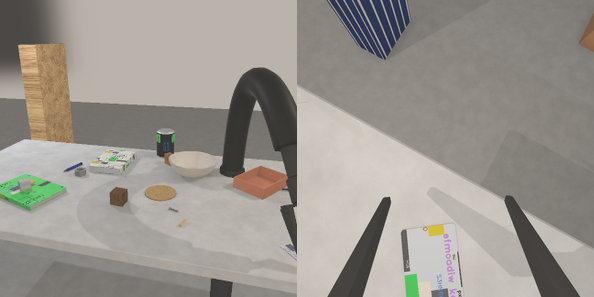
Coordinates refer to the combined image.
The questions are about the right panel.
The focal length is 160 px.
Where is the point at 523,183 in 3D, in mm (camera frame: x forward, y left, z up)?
(846, -409, -183)

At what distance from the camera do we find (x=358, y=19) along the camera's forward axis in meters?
0.662

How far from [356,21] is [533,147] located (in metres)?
1.027

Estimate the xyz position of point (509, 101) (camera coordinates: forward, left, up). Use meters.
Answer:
(0.892, -0.352, 0.258)

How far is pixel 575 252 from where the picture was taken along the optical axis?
162 millimetres

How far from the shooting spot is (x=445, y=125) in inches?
34.09

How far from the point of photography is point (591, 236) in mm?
827

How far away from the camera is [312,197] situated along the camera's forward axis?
160mm

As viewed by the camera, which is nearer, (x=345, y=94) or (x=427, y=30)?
(x=345, y=94)

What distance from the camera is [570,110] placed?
898 mm

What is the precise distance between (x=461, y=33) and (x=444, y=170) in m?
1.029

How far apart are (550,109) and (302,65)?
1388 millimetres

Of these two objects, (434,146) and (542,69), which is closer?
(434,146)

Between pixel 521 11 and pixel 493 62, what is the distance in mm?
379

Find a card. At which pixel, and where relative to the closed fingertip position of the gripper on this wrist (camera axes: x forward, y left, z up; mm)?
(431, 261), offset (25, 15, -69)

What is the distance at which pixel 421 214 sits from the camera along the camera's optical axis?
6.36 inches

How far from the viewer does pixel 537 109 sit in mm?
893

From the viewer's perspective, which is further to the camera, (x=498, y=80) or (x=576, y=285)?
(x=498, y=80)
